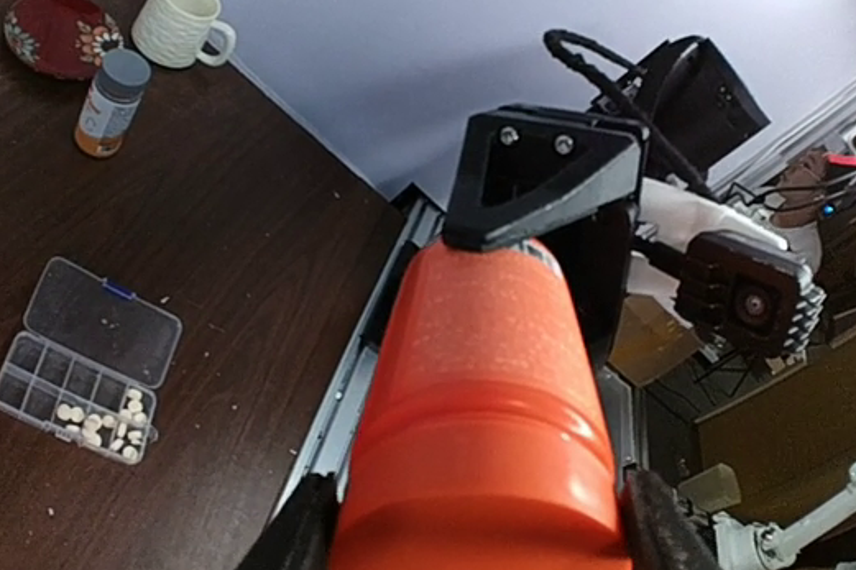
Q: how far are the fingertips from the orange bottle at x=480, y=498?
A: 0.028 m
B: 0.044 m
A

